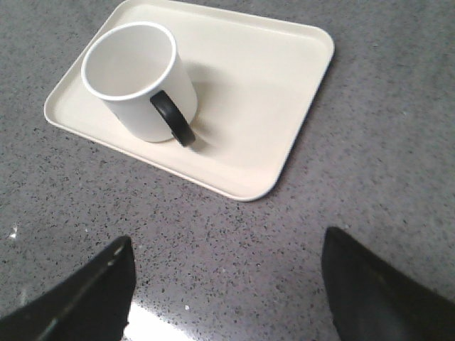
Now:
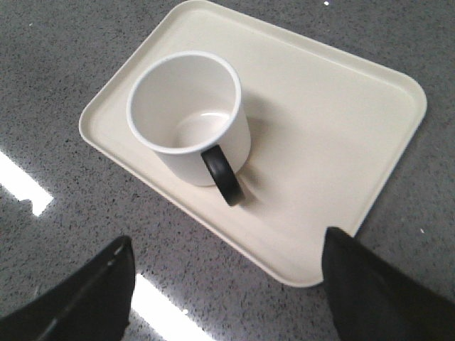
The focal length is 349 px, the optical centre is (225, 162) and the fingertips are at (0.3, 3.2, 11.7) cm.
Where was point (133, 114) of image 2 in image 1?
[88, 76]
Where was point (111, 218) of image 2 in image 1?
[83, 184]
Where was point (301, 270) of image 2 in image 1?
[251, 188]
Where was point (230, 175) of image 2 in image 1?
[179, 115]
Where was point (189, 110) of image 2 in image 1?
[139, 78]
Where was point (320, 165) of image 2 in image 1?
[256, 108]
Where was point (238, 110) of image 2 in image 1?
[176, 58]
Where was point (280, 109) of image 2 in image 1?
[219, 71]
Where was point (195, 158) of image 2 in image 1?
[147, 106]
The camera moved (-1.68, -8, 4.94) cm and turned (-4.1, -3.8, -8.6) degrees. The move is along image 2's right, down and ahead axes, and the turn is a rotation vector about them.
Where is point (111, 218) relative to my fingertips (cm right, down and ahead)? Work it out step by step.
In image 1: (83, 184)
Lens distortion: small
Corrected for the turn = (83, 184) rotated by (4.1, 3.8, 8.6) degrees = (109, 140)
Parallax in y = 140 - 218 = -78 px
Pixels from centre = 140 - 162 = -22 px
Depth = (focal length * move down - pixels from centre * move ahead) / parallax = (349 * (-8) - (-22) * 4.94) / (-78) = (-2792 - (-108.68)) / (-78) = -2683.32 / (-78) = 34.4 cm
Right of the camera = (x - centre x) * depth / focal length = (111 - 225) * 34.4 / 349 = -11.2 cm
Down from the camera = (y - centre y) * depth / focal length = (218 - 162) * 34.4 / 349 = 5.5 cm
Offset = (right, down, depth) - fingertips = (-11.2, 5.5, 34.4) - (0.3, 3.2, 11.7) = (-11.5, 2.3, 22.7) cm
Is that point where the fingertips would close? no
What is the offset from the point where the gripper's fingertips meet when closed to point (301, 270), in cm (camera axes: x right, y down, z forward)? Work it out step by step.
In image 1: (251, 188)
Lens distortion: small
Corrected for the turn = (251, 188) rotated by (4.1, 3.8, 8.6) degrees = (272, 168)
Parallax in y = 168 - 270 = -102 px
Pixels from centre = 168 - 162 = 6 px
Depth = (focal length * move down - pixels from centre * move ahead) / parallax = (349 * (-8) - 6 * 4.94) / (-102) = (-2792 - 29.64) / (-102) = -2821.64 / (-102) = 27.7 cm
Right of the camera = (x - centre x) * depth / focal length = (301 - 225) * 27.7 / 349 = 6.0 cm
Down from the camera = (y - centre y) * depth / focal length = (270 - 162) * 27.7 / 349 = 8.6 cm
Offset = (right, down, depth) - fingertips = (6.0, 8.6, 27.7) - (0.3, 3.2, 11.7) = (5.7, 5.4, 16.0) cm
Is that point where the fingertips would close? no
